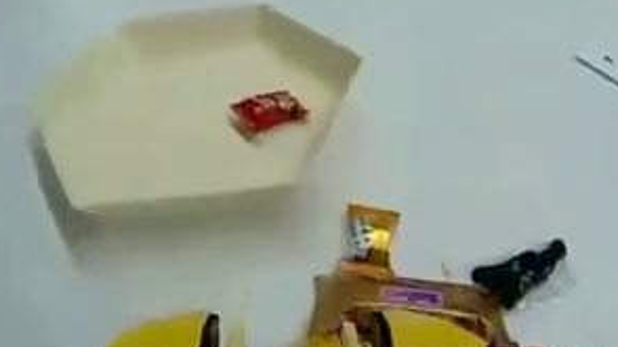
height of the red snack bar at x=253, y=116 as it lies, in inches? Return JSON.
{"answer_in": 0.8}
